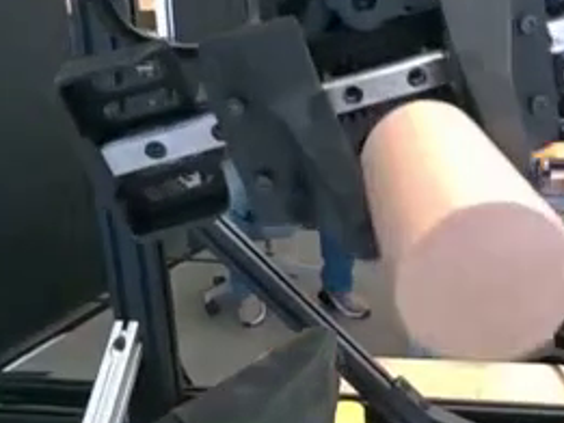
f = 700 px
Input: Nearer to camera: pixel (x=57, y=326), or pixel (x=457, y=35)?
Output: pixel (x=457, y=35)
Input: Given pixel (x=31, y=234) and pixel (x=160, y=113), return the one farther from the camera.
Output: pixel (x=31, y=234)
Input: Quick check: how far is pixel (x=156, y=85) from pixel (x=457, y=35) (m)?
Output: 0.087 m
Input: Tell me the distance from the camera to pixel (x=249, y=121). I need it in m.
Output: 0.204 m
Input: Distance of pixel (x=232, y=145) from the lens (m)?
Output: 0.208 m
Input: Is pixel (x=156, y=85) nearer than 0.4 m to the camera or not?
Output: yes
